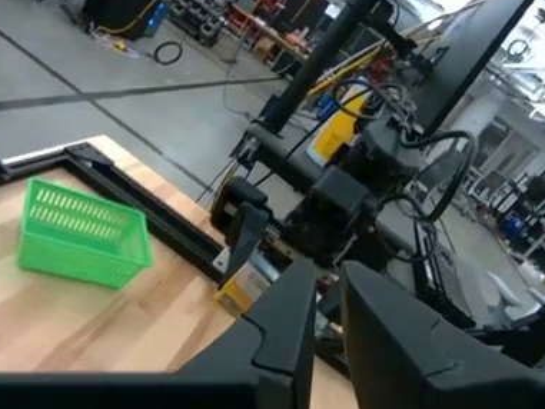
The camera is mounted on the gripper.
what depth is pixel [235, 27] at
[mm] Number only. 5111
How far is pixel [229, 293] from where the picture was taken? [mm] Number only. 366
What distance is there between pixel [138, 309] and pixel [229, 293]? [mm] Number only. 263
How far is pixel [409, 358] away from pixel [56, 12]? [mm] Number only. 4860
At what distance from the camera does pixel [163, 299] appear? [mm] Number only. 628
what is distance of pixel [56, 12] to the camera
[mm] Number only. 4156
How far do you reckon pixel [258, 55] is from pixel [163, 299]? [mm] Number only. 5009
